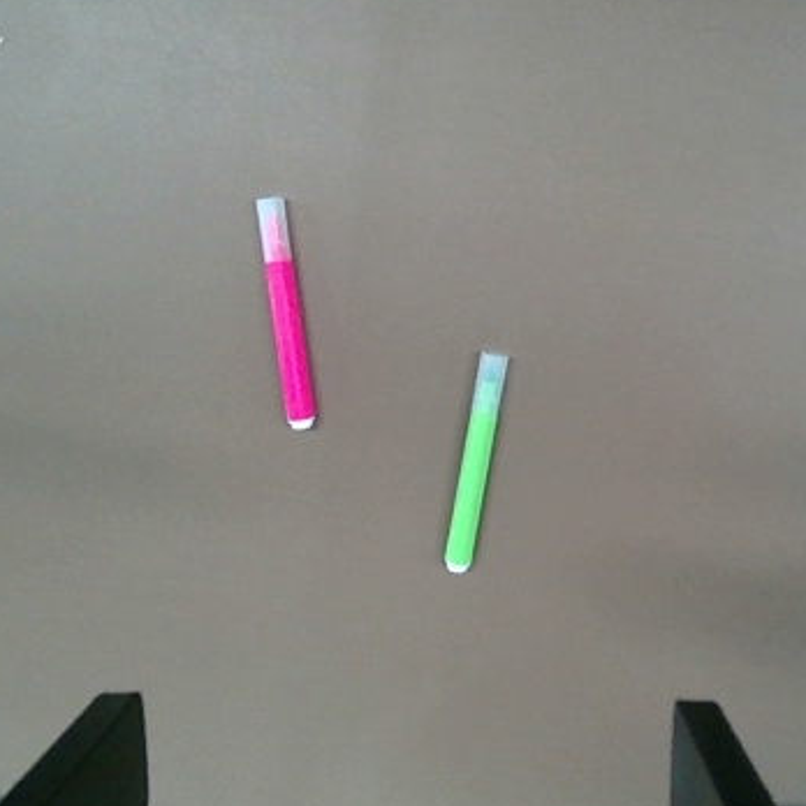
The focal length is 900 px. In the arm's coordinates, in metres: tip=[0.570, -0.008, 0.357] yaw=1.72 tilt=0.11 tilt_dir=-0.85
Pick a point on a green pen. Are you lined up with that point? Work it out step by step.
Green pen: at (489, 367)
Going straight down, the gripper lands at: (509, 389)
Error right in the image ≈ -0.011 m
Error up in the image ≈ 0.014 m
Image right, in the arm's axes = (cos(yaw), sin(yaw)) = (cos(1.72), sin(1.72)) = (-0.149, 0.989)
Image up, in the arm's axes = (-sin(yaw), cos(yaw)) = (-0.989, -0.149)
Move = error right * image right + error up * image up = -0.011 * (-0.149, 0.989) + 0.014 * (-0.989, -0.149) = (-0.012, -0.013) m
Target = tip + move = (0.570, -0.008) + (-0.012, -0.013) = (0.558, -0.021) m
Distance to move = sqrt((-0.012)^2 + (-0.013)^2) = 0.018 m
Lined up (within 0.02 m)? 0.018 < 0.02, so yes
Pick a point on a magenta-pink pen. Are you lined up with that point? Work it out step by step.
Magenta-pink pen: at (283, 299)
Going straight down, the gripper lands at: (509, 389)
Error right in the image ≈ -0.127 m
Error up in the image ≈ 0.054 m
Image right, in the arm's axes = (cos(yaw), sin(yaw)) = (cos(1.72), sin(1.72)) = (-0.149, 0.989)
Image up, in the arm's axes = (-sin(yaw), cos(yaw)) = (-0.989, -0.149)
Move = error right * image right + error up * image up = -0.127 * (-0.149, 0.989) + 0.054 * (-0.989, -0.149) = (-0.034, -0.134) m
Target = tip + move = (0.570, -0.008) + (-0.034, -0.134) = (0.536, -0.142) m
Distance to move = sqrt((-0.034)^2 + (-0.134)^2) = 0.138 m
Lined up (within 0.02 m)? 0.138 >= 0.02, so no
